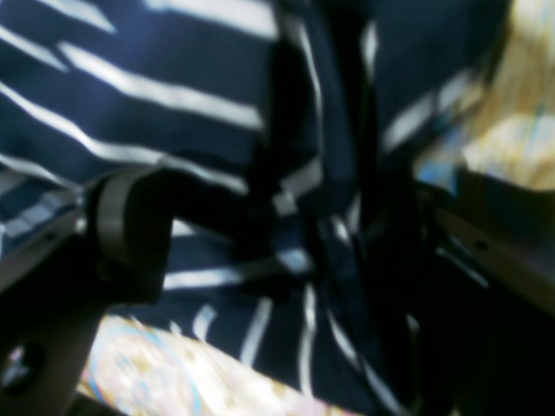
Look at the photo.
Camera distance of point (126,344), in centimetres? Around 19.1 cm
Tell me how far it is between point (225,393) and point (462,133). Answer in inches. Around 6.5 in
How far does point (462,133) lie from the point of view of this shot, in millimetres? Around 100 mm
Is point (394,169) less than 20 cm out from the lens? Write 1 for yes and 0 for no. 1
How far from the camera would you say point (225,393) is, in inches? Around 6.8 in
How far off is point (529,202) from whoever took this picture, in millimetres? Around 114 mm
